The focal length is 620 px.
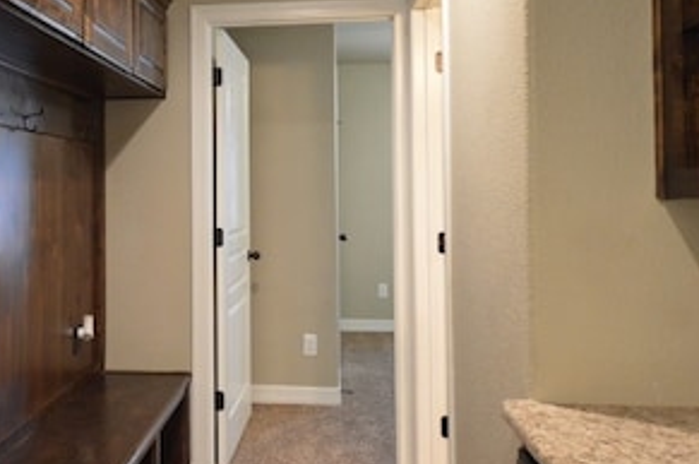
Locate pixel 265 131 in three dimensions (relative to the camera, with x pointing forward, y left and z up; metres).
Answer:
(3.85, 0.56, 0.65)

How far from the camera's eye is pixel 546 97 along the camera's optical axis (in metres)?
1.25

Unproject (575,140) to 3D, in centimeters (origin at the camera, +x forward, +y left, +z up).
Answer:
(126, -41, 18)

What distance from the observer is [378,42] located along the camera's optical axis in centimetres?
489

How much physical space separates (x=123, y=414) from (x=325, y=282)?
1901 millimetres

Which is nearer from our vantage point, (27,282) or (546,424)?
(546,424)

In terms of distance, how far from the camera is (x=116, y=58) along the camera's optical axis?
192 cm

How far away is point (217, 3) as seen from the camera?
261cm

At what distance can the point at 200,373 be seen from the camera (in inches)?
106

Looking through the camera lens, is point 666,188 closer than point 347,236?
Yes

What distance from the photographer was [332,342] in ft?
12.9

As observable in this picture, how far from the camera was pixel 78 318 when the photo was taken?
2.37 m

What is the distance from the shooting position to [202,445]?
2714 millimetres

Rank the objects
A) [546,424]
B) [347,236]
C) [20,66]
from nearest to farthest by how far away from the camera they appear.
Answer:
[546,424], [20,66], [347,236]

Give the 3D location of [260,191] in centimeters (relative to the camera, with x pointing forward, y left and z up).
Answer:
(388, 60, 27)

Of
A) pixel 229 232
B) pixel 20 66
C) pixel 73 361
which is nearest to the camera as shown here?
pixel 20 66

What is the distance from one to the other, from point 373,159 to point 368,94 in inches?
23.2

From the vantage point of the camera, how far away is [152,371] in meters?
2.68

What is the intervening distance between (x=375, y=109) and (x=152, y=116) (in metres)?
3.26

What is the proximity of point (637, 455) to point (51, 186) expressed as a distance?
1.93 metres

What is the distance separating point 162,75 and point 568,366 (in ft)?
6.53

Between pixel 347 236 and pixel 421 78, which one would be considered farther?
pixel 347 236

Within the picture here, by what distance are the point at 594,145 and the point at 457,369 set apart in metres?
0.89
